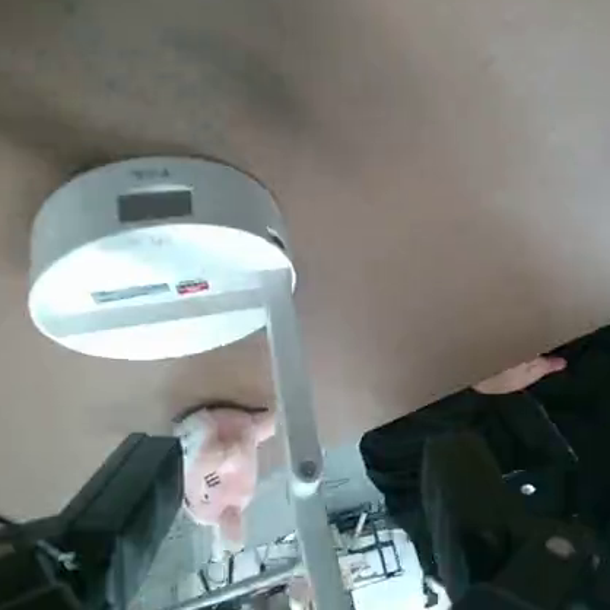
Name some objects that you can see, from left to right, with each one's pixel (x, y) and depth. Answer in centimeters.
1. pink plush toy: [219, 445]; 44.3 cm
2. white metal arm: [294, 390]; 23.0 cm

